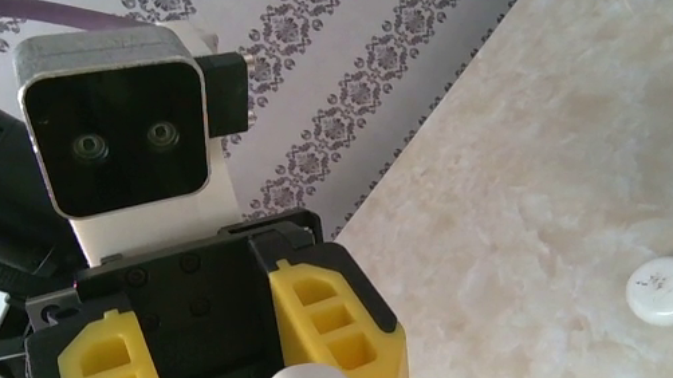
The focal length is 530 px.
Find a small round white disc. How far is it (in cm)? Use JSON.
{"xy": [669, 290], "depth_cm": 34.7}
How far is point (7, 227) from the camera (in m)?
0.218
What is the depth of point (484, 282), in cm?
49.7
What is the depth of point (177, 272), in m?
0.160
